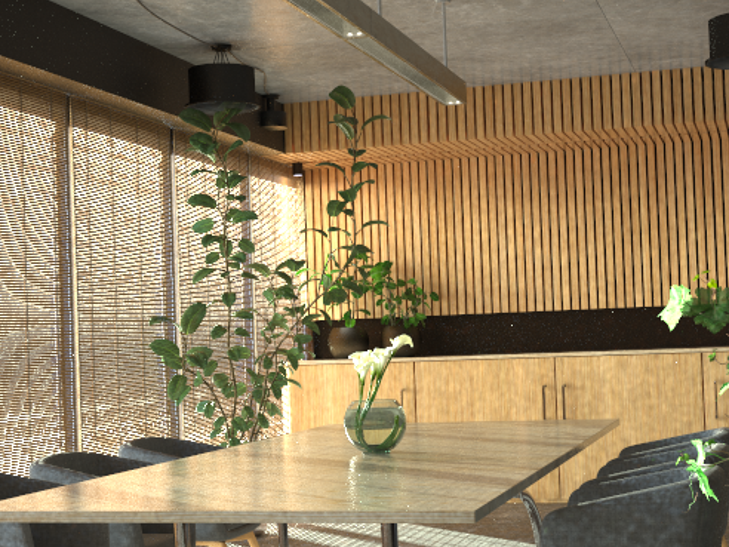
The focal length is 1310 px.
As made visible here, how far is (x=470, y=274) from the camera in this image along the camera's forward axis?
12.0 m

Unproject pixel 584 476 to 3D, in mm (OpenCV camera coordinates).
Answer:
(1853, 1709, 10980)

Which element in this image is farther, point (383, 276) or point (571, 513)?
point (383, 276)

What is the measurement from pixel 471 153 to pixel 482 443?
5.66m

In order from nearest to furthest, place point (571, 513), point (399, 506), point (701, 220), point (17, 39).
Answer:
point (399, 506)
point (571, 513)
point (17, 39)
point (701, 220)

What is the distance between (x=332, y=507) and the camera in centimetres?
419

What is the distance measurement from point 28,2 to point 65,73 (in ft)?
1.68

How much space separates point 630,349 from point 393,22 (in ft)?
14.3

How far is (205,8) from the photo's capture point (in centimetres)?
803

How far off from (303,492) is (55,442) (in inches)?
148

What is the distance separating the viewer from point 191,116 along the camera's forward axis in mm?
8872

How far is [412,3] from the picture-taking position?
8062mm

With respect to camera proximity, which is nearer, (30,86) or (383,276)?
(30,86)

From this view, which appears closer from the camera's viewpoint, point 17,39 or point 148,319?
point 17,39

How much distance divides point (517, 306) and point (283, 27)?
13.9 ft

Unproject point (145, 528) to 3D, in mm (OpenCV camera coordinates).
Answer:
(-1115, 1303, 6738)

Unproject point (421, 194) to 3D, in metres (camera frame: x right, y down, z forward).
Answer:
(0.53, -0.72, 12.11)

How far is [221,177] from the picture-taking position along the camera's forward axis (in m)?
9.76

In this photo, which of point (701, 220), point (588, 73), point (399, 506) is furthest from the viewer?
point (701, 220)

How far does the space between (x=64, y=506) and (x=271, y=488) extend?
745 mm

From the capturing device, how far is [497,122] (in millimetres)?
10765

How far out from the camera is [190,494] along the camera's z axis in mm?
4730

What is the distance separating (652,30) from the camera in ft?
29.5
